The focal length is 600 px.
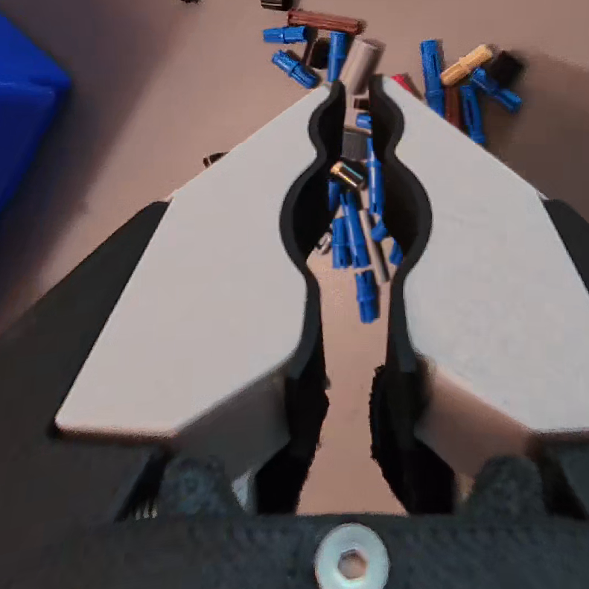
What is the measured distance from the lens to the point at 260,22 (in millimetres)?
185

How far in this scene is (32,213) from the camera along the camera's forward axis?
252 mm

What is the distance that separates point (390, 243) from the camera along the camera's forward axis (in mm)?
186

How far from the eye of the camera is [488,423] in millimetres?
68

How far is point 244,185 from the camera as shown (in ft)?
0.322

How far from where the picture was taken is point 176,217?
9.4 centimetres

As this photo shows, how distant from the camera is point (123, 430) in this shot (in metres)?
0.071
